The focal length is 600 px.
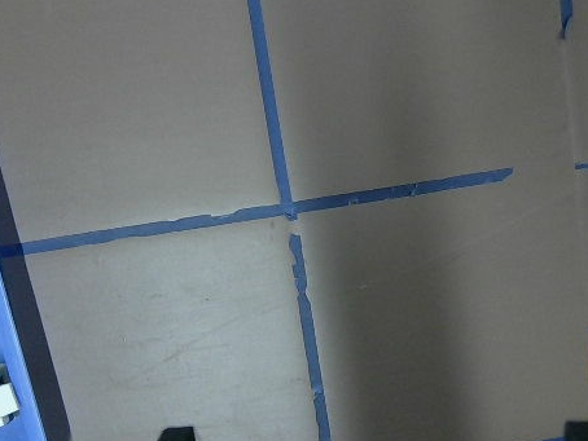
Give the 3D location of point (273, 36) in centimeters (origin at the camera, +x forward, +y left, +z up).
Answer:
(46.9, 1.5, 14.3)

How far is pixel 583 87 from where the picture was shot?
470mm

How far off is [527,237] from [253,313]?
9.24 inches

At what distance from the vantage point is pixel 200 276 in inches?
19.42

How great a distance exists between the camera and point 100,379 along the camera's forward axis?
505 mm

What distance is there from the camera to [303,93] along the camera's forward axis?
47.4 cm

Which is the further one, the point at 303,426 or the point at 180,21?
the point at 303,426

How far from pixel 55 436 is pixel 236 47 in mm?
353

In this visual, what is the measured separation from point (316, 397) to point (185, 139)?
0.239 m

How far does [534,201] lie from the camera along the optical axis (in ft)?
1.579

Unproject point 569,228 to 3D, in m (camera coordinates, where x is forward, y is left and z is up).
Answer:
(0.484, -0.227, -0.006)

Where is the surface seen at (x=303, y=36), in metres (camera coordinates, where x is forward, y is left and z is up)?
(0.469, -0.008, 0.143)

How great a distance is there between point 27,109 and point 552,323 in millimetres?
458

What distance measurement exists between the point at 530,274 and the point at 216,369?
27.2 centimetres

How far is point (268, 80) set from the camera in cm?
47.3

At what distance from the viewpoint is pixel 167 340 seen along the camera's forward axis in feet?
1.642

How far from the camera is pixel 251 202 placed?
48.5cm

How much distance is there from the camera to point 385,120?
47.5 cm

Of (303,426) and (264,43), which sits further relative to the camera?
(303,426)

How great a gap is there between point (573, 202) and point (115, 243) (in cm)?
37.3
